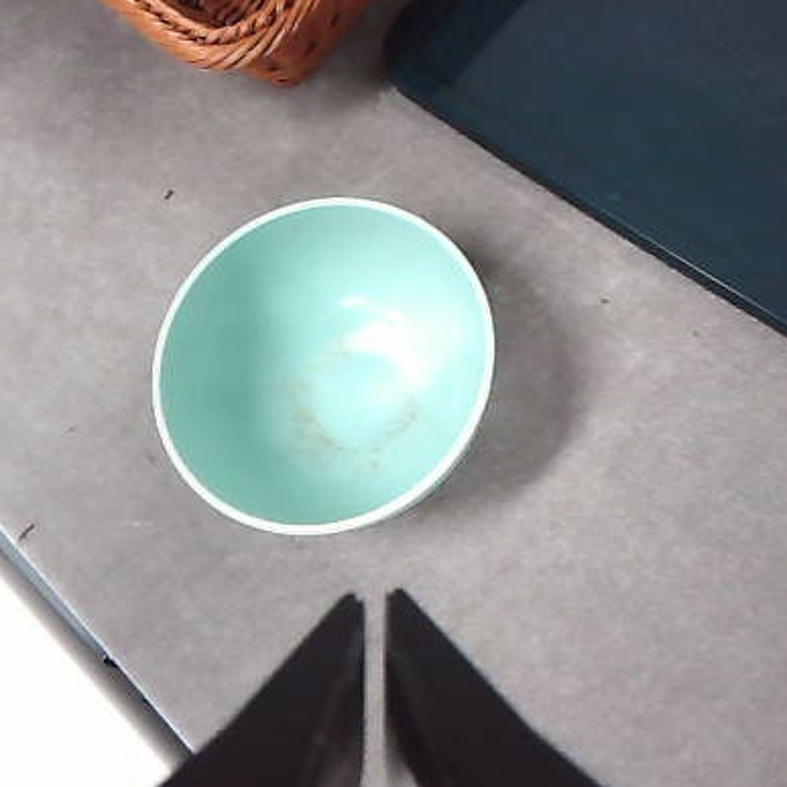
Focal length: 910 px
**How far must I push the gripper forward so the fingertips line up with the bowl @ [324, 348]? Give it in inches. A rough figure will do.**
10 inches forward.

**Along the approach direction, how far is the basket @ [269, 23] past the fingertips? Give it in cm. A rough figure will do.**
27 centimeters.

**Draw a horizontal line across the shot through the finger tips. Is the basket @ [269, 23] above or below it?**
The basket @ [269, 23] appears above the finger tips in the shot.

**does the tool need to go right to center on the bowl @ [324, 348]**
nope

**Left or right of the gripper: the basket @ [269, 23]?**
Left for the basket @ [269, 23].

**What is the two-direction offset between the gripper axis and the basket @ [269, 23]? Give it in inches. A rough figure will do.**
Move the gripper 2 inches left and 3 inches up.

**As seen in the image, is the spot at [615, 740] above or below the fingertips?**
The spot at [615, 740] appears below the fingertips in the image.

